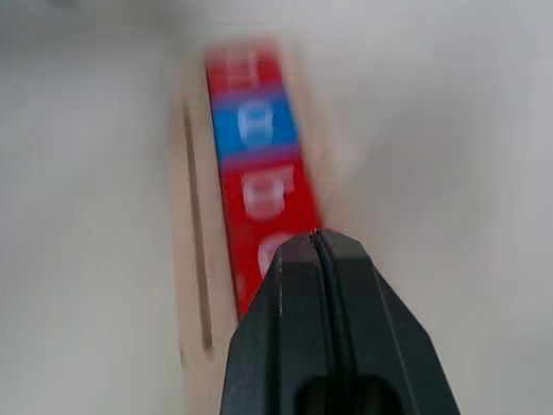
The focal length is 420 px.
From the viewpoint of this photo, the point at (286, 168) is 0.14 m away.
From the viewpoint of this photo, the point at (315, 346) is 0.06 m away.
From the viewpoint of this photo, the point at (188, 191) is 0.15 m away.
